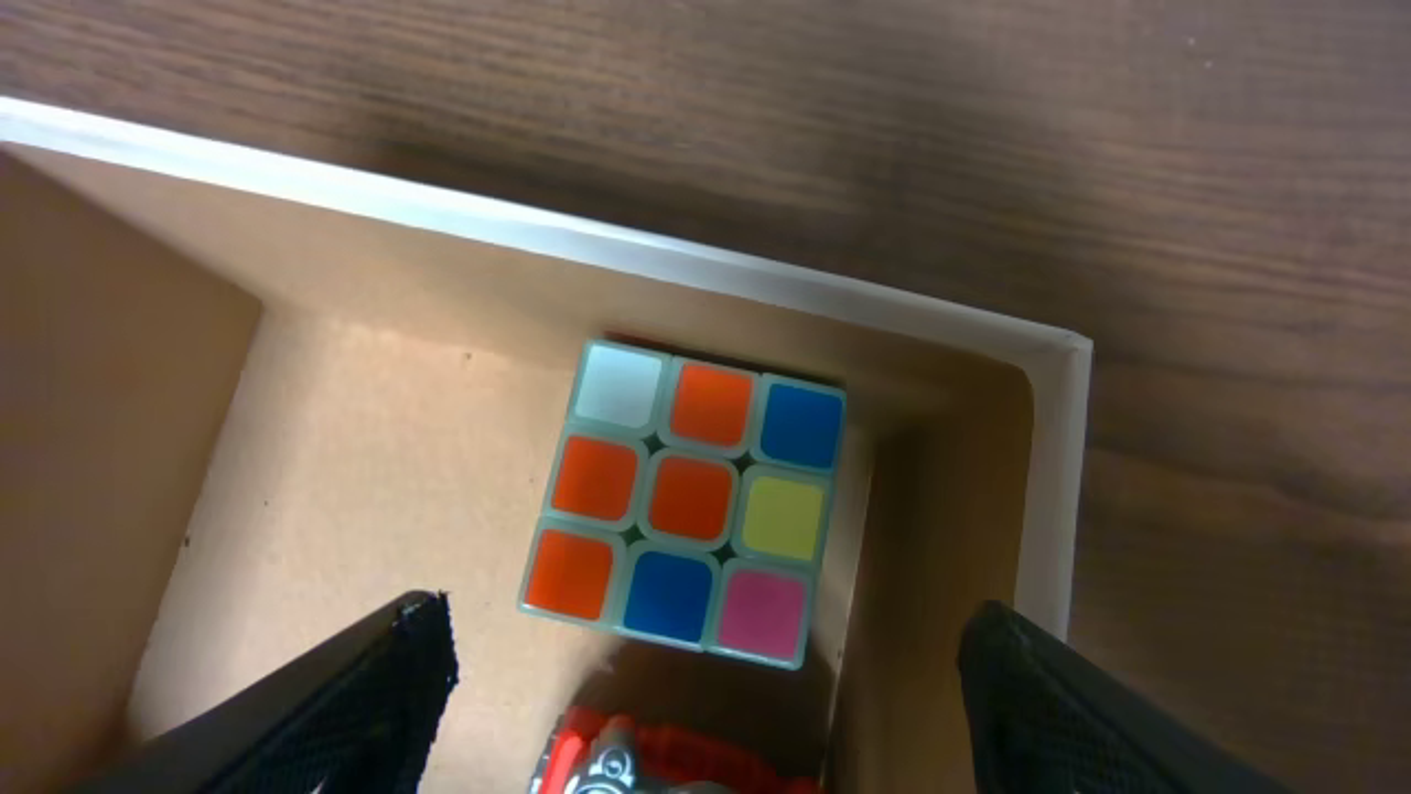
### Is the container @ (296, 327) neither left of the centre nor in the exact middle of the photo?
No

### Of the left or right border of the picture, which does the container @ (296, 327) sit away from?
Right

